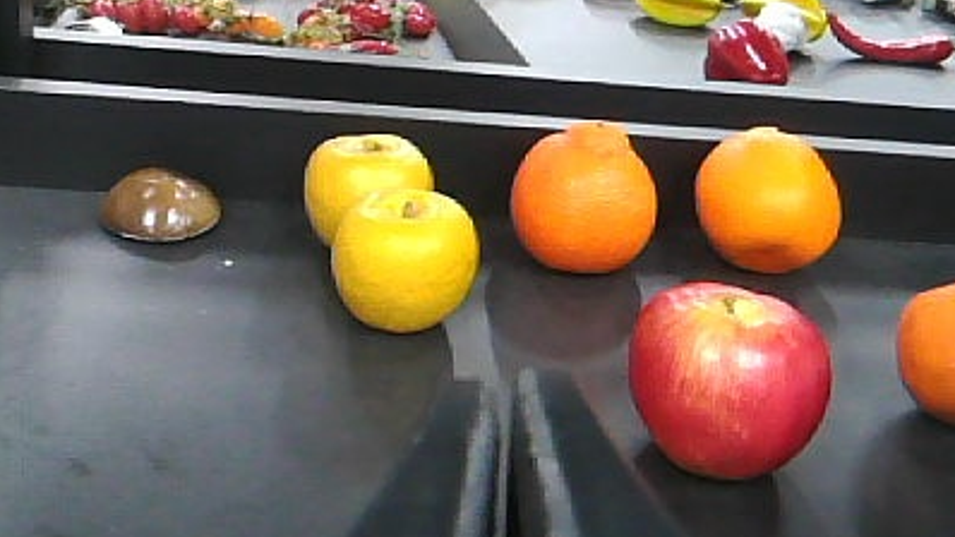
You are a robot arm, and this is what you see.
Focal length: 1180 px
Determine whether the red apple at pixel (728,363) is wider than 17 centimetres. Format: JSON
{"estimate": false}
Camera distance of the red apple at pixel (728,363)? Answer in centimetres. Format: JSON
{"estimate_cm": 55.1}
